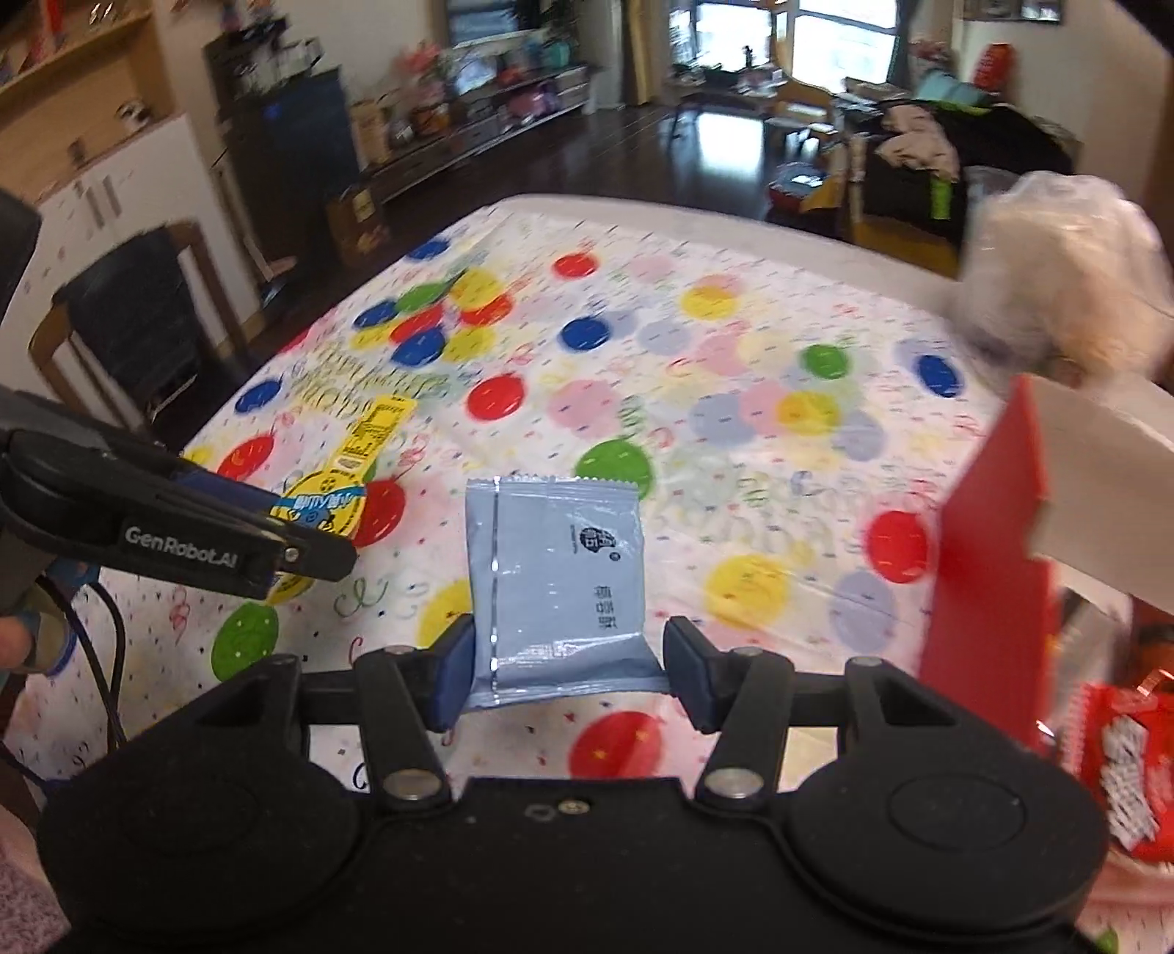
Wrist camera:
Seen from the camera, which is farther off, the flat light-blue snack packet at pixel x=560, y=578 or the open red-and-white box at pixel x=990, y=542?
The open red-and-white box.
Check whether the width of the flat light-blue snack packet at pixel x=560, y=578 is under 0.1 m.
Yes.
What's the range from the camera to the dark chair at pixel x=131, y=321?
76.8 cm.
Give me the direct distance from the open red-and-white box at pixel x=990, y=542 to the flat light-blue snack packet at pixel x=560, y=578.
18.9 cm.
